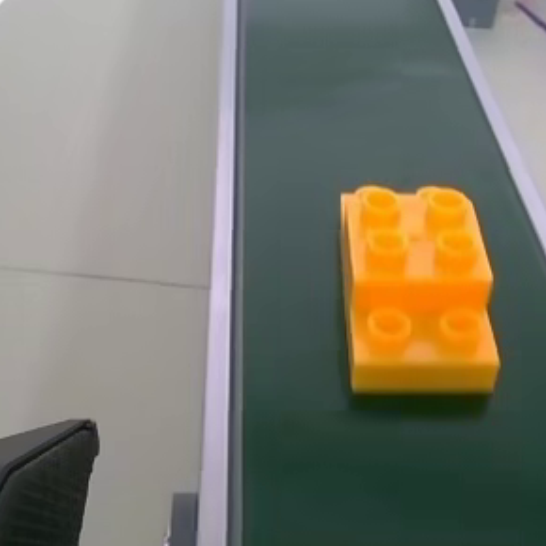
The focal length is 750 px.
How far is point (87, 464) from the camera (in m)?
0.102
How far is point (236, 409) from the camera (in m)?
0.153
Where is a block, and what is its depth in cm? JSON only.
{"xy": [418, 287], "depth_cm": 15.7}
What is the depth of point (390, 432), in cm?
14.9
